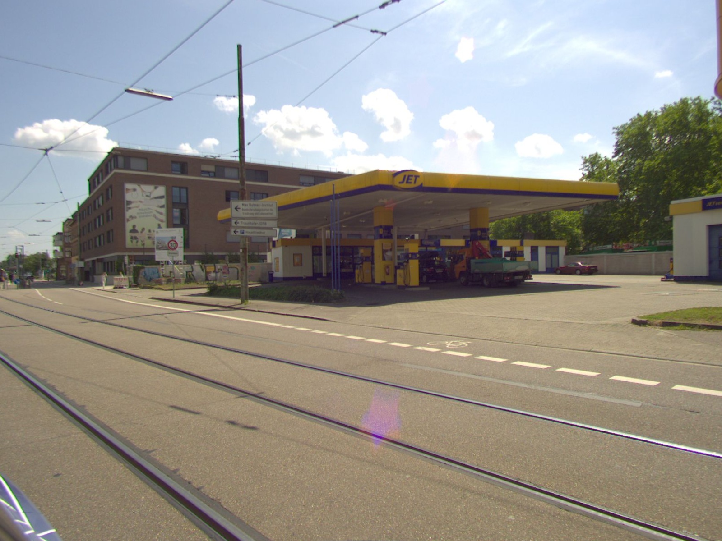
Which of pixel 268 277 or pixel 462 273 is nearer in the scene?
pixel 462 273

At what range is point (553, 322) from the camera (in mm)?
11342

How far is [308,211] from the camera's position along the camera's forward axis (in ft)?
90.6

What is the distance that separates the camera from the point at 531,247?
47674mm

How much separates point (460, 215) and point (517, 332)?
2338cm

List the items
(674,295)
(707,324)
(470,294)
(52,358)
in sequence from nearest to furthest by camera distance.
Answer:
1. (52,358)
2. (707,324)
3. (674,295)
4. (470,294)

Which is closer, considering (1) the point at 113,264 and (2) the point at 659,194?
(2) the point at 659,194

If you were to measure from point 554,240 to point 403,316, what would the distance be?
132 feet

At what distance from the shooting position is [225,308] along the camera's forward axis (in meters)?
19.2

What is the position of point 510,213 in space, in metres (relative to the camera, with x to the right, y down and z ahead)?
(10.90, -4.06, 32.60)

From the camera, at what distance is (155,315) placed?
16491 mm

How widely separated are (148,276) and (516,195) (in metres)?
36.5

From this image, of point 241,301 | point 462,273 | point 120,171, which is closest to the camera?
point 241,301

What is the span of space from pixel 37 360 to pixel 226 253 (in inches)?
2372

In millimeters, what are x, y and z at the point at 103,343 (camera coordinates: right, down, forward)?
(-5704, 1567, 10058)

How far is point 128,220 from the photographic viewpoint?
59806mm

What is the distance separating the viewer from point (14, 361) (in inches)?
318

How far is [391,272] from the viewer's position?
86.5 ft

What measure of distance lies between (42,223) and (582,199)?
67526mm

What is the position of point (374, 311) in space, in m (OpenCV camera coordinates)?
(0.46, 1.38, 15.54)

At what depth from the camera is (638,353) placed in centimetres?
740

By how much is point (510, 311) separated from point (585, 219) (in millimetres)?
45548

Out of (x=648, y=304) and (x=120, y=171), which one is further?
(x=120, y=171)
